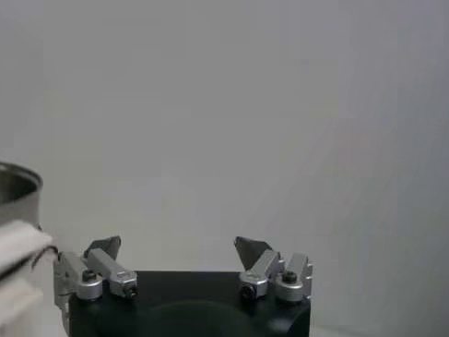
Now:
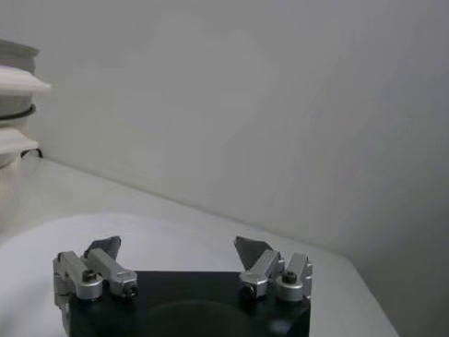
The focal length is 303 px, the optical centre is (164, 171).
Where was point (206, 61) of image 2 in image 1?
[212, 151]
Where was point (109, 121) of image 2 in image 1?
[121, 215]
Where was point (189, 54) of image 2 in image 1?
[194, 145]
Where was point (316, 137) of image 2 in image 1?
[340, 219]
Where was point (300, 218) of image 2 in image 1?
[337, 306]
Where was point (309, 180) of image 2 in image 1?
[340, 265]
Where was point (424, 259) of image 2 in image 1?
out of view
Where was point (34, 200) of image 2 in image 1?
[50, 319]
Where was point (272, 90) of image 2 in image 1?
[285, 174]
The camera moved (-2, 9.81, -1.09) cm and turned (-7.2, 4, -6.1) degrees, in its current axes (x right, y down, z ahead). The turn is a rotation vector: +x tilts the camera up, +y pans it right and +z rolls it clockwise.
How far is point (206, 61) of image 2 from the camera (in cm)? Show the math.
In image 1: (212, 151)
Lens distortion: small
With the camera's turn undone = (212, 151) rotated by (7.2, -4, 6.1) degrees = (195, 117)
Shift in y = 117 - 61 = 56 px
Pixels from centre = 117 - 171 = -54 px
Depth = (focal length × move down - pixels from centre × move ahead) / shift = (303 × 9.81 - (-54) × (-1.09)) / 56 = (2972.43 - 58.86) / 56 = 2913.57 / 56 = 52.0 cm
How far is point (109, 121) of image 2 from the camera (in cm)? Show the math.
In image 1: (121, 215)
Lens distortion: small
With the camera's turn undone = (121, 215) rotated by (7.2, -4, 6.1) degrees = (97, 171)
Shift in y = 171 - 121 = 50 px
Pixels from centre = 171 - 171 = 0 px
Depth = (focal length × move down - pixels from centre × move ahead) / shift = (303 × 9.81 - 0 × (-1.09)) / 50 = (2972.43 - 0) / 50 = 2972.43 / 50 = 59.4 cm
